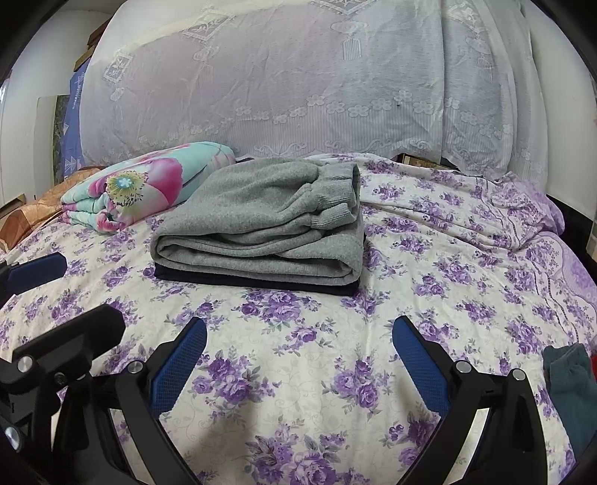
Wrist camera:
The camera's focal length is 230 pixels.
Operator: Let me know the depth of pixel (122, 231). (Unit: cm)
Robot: about 32.0 centimetres
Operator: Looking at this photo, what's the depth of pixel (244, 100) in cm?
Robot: about 56.0 centimetres
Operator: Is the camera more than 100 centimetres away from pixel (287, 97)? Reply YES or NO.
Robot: NO
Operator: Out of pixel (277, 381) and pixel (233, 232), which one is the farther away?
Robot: pixel (233, 232)
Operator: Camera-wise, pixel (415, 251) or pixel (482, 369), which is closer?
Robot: pixel (482, 369)
